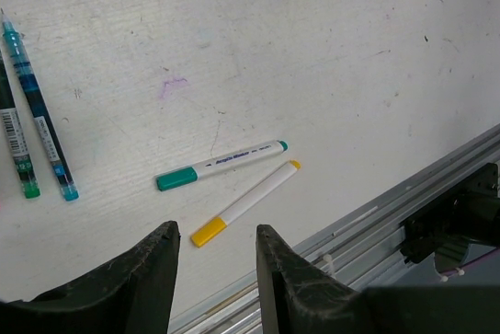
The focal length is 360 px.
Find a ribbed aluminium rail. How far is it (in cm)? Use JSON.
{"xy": [373, 220], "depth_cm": 43.2}
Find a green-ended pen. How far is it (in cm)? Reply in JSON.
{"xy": [5, 105], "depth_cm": 21.8}
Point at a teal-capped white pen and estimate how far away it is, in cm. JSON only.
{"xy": [236, 157], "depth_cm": 30.7}
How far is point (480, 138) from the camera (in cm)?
50.3
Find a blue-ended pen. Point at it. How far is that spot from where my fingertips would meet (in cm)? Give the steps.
Where the fingertips would meet: at (216, 232), depth: about 14.9 cm
Blue-ended pen: at (39, 114), depth: about 22.9 cm
Forward = object depth - fingertip depth = 22.9 - 14.9 = 8.0 cm
Right of the fingertips: about -11.6 cm
Down from the fingertips: about -6.6 cm
Distance = sqrt(forward^2 + right^2 + down^2) = sqrt(8.0^2 + (-11.6)^2 + (-6.6)^2) = 15.6 cm
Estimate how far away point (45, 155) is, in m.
0.24
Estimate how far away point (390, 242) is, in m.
0.46
